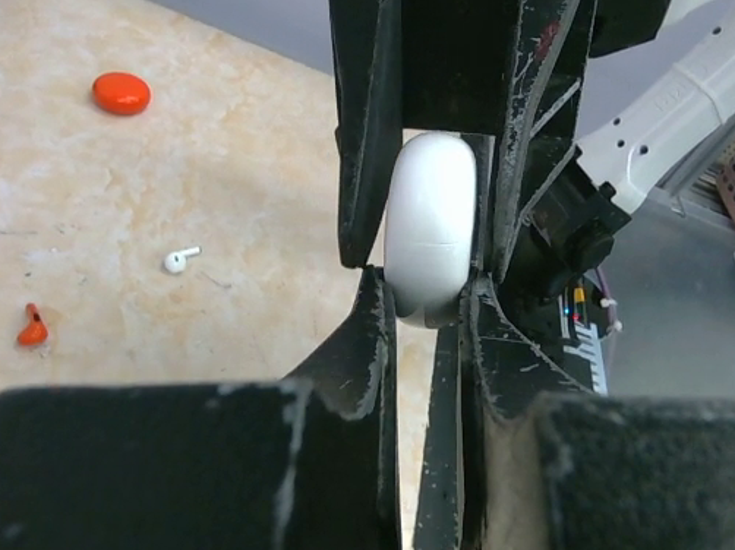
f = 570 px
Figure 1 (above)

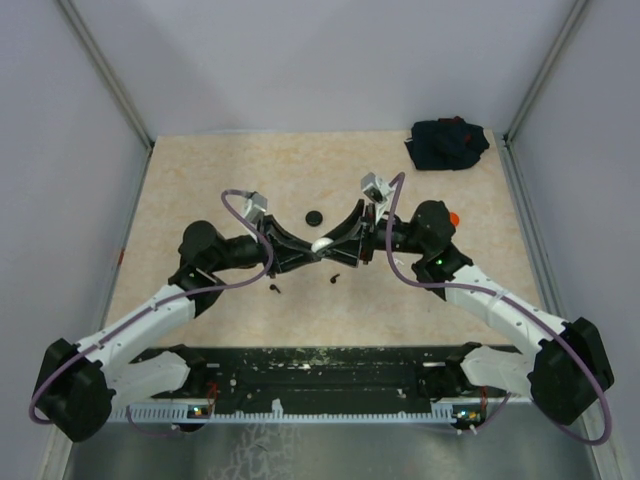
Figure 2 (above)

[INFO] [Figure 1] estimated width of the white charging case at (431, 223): 1.9 centimetres
